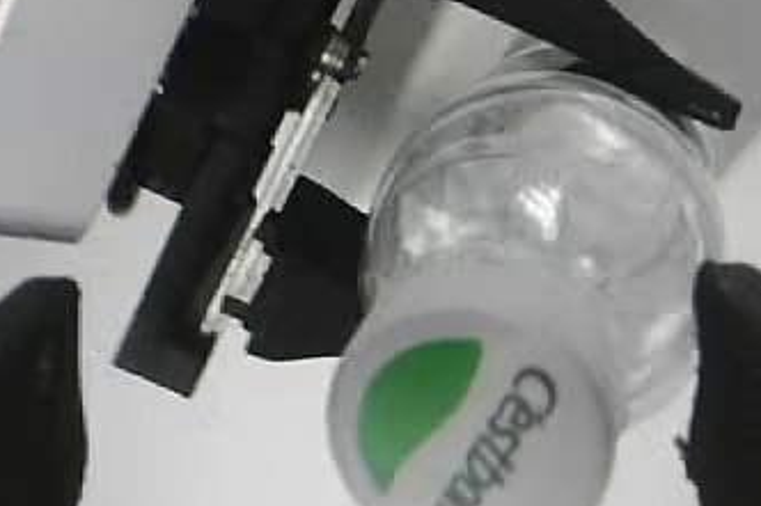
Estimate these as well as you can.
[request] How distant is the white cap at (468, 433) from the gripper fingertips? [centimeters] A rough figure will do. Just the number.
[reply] 1
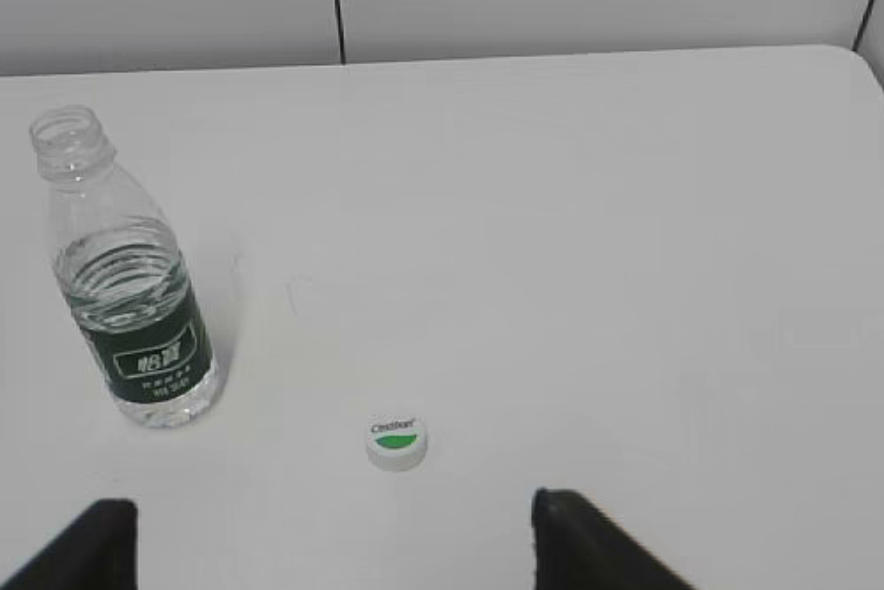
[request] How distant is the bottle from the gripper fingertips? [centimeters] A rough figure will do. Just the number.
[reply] 30
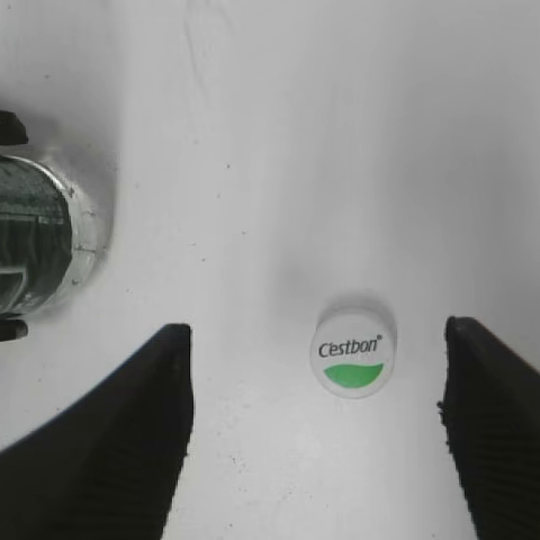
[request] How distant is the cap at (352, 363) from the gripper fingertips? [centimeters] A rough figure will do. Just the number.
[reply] 7
